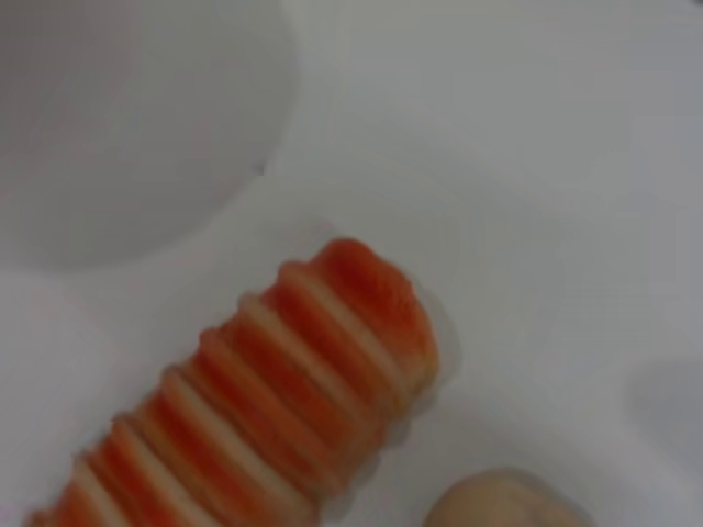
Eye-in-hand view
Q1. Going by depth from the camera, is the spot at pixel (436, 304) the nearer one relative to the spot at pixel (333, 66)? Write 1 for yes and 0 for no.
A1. 1

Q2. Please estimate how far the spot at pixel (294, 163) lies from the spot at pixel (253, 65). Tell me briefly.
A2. About 4.9 cm, straight-line.

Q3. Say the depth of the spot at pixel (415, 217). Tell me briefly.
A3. Around 22.8 cm.

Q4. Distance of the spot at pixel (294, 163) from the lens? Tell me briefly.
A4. Somewhere near 24.0 cm.

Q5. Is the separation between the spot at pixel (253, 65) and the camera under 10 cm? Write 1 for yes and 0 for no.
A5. 0

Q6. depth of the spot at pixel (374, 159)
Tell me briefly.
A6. Its depth is about 24.0 cm.

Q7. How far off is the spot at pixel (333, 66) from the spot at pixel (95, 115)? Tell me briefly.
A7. Straight line: 9.2 cm.

